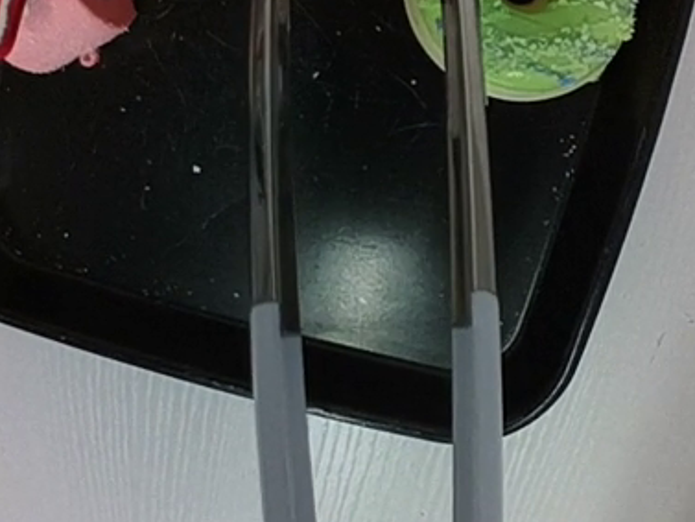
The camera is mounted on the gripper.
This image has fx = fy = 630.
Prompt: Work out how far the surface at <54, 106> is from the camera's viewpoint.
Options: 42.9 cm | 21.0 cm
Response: 21.0 cm

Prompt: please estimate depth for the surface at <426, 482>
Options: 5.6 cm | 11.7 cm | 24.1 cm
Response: 24.1 cm

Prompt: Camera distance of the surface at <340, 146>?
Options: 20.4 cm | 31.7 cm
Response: 20.4 cm

